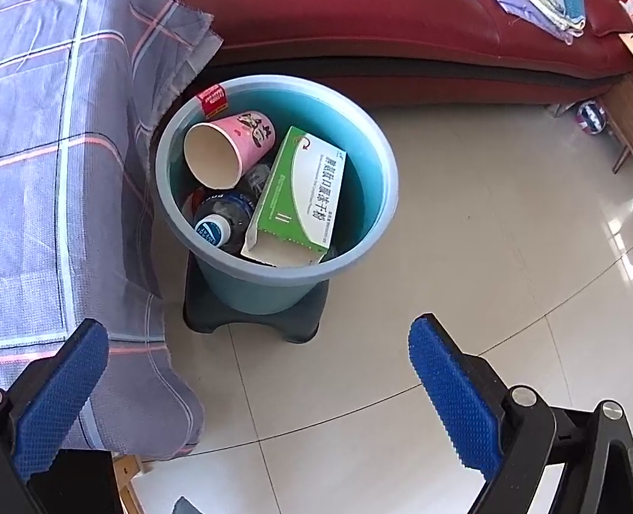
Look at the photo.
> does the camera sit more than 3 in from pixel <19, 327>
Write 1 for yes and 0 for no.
1
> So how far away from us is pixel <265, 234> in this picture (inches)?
13.3 in.
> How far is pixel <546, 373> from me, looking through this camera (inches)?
32.1 in.
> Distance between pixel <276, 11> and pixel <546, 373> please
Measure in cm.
103.9 cm.
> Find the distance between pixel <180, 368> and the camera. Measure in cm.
63.5 cm.
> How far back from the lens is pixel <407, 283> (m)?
0.812 m.
